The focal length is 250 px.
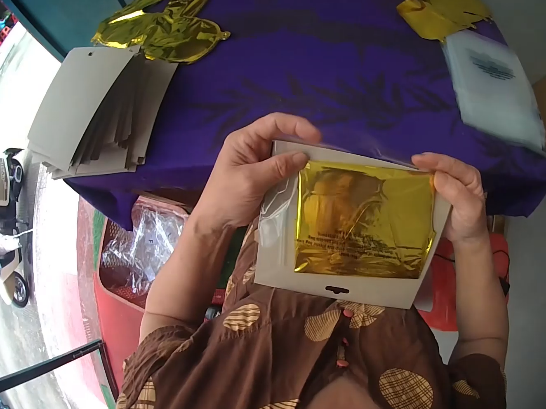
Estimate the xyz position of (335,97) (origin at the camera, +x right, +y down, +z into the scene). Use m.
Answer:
(0.079, -0.142, 0.306)

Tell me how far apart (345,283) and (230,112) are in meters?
0.257

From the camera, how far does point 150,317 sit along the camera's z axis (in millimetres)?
290

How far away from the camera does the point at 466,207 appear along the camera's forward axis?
0.192m

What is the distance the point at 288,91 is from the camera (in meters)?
0.313

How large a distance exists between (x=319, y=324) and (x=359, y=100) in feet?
0.917

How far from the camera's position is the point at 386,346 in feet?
0.677

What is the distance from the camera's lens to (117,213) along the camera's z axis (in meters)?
0.481

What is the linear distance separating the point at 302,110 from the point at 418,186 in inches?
6.81

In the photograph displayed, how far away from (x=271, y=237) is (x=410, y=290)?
0.573 feet

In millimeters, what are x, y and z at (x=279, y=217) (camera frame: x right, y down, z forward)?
(6, 13, 260)

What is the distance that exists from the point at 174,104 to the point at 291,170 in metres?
0.215

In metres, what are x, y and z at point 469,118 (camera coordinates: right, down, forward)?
(0.293, -0.137, 0.283)

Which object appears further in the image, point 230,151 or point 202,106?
point 202,106

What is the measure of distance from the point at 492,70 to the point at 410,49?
180 mm

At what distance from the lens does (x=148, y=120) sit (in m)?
0.316

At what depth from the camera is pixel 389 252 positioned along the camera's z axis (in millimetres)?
241

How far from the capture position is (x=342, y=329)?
0.232 metres

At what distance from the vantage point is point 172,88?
0.324 meters
